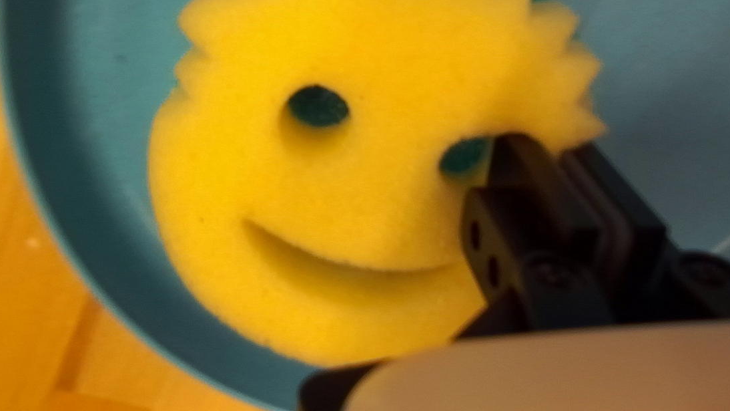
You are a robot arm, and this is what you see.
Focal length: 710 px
pixel (105, 333) depth (centimeters): 22
viewer distance to pixel (116, 254) (centimeters): 19
camera-to-pixel (365, 117) distance (centimeters): 15
pixel (273, 341) camera distance (centimeters): 17
pixel (208, 166) range from camera (centimeters): 15
depth to pixel (361, 270) (centimeters): 17
distance from camera to pixel (562, 69) (centimeters): 15
